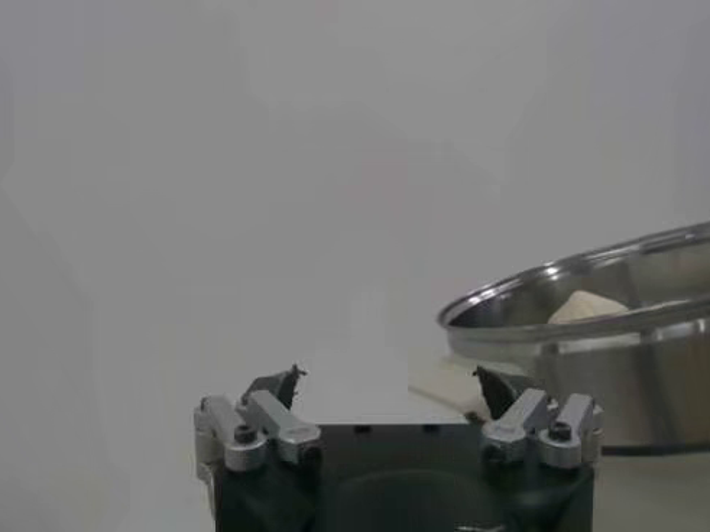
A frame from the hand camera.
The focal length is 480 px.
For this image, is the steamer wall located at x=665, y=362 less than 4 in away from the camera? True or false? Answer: False.
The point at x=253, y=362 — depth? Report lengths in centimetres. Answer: It's about 60 cm away.
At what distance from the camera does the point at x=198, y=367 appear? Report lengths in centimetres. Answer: Estimated at 58 cm.
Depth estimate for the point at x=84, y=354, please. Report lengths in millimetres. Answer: I'd estimate 554 mm.
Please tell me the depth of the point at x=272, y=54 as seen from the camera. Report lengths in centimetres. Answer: Close to 61 cm.
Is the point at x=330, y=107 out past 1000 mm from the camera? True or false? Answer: False.
